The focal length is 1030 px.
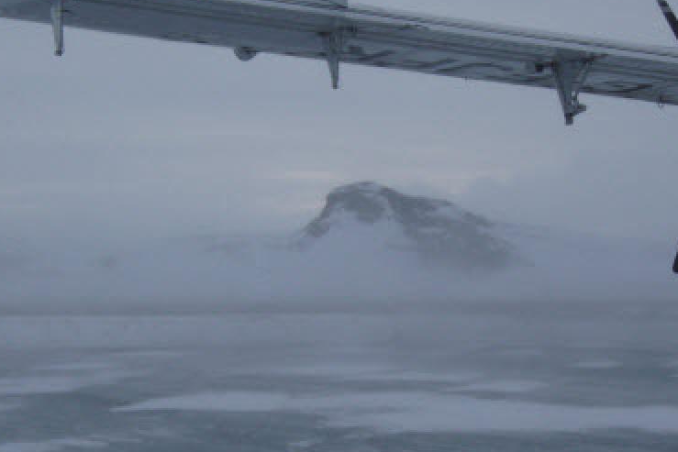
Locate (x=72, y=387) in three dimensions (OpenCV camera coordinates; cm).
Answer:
(-490, 298, 1930)

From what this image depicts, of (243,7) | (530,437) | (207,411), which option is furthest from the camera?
(207,411)

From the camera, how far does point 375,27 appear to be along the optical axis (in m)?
7.75

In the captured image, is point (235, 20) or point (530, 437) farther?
point (530, 437)

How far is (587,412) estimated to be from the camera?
15.8 metres

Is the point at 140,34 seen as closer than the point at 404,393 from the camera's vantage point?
Yes

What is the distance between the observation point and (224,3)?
23.8 ft

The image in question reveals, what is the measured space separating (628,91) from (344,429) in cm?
679

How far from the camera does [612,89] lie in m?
9.46

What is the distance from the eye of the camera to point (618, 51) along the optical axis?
8.36m

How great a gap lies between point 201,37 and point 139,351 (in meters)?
20.2

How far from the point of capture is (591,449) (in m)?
12.6

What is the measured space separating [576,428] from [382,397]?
14.3 ft

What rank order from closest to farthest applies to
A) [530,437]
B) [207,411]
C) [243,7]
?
[243,7]
[530,437]
[207,411]

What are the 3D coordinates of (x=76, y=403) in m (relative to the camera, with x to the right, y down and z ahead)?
(-4.25, 2.89, 16.96)

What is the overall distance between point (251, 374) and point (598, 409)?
7.93 m

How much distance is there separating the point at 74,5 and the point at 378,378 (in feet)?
47.9

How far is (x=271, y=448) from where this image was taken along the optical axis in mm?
12787

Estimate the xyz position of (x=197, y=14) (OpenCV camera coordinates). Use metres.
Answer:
(-1.01, -1.52, 7.47)

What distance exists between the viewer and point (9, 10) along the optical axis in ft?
23.0

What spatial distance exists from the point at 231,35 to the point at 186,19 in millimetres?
472

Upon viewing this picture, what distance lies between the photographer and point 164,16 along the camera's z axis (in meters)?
7.54

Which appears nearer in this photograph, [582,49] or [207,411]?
[582,49]
